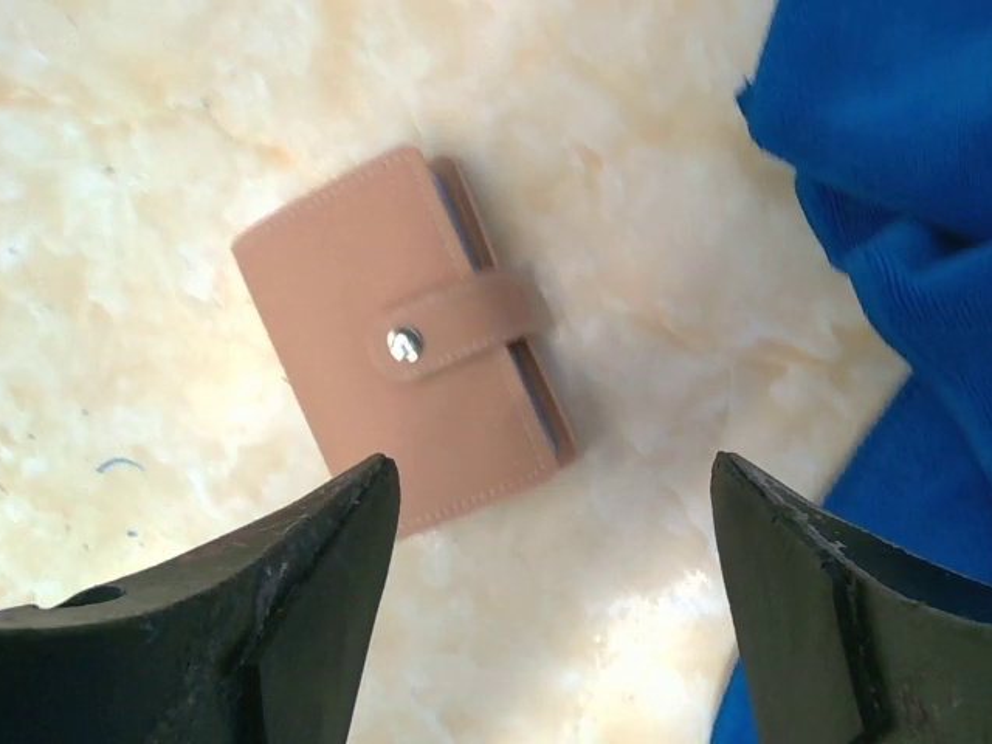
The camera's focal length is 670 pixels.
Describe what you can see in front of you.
A brown wallet-like case with a snap strap lies on a cream, marble-patterned surface. A rumpled blue cloth covers the right side of the view. The two dark tips of your gripper reach in from the bottom corners.
My fingers vs the card holder near column 402, row 343: how far apart, left to right in centimetres? A rough figure will do.
Left by 4 cm.
Quick check: fingertips to the card holder near column 402, row 343, along the approach axis, how far in centimetres? A rough figure will do.
5 cm.
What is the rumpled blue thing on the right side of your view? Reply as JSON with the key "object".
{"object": "cloth"}
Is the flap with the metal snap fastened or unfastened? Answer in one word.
Fastened
